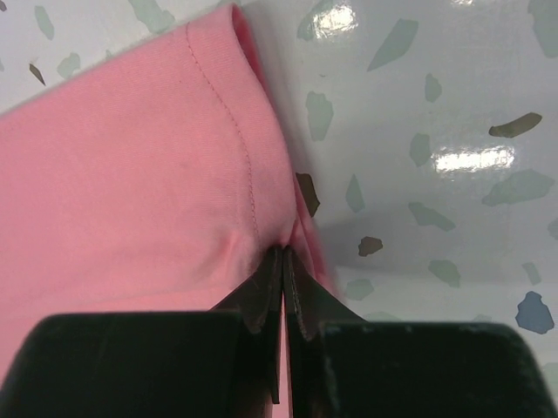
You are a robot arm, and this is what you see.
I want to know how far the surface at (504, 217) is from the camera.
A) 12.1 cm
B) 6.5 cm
A)

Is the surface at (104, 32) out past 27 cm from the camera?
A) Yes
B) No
B)

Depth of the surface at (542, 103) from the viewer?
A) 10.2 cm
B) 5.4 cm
A)

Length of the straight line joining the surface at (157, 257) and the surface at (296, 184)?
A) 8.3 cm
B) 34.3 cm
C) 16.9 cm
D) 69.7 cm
A)

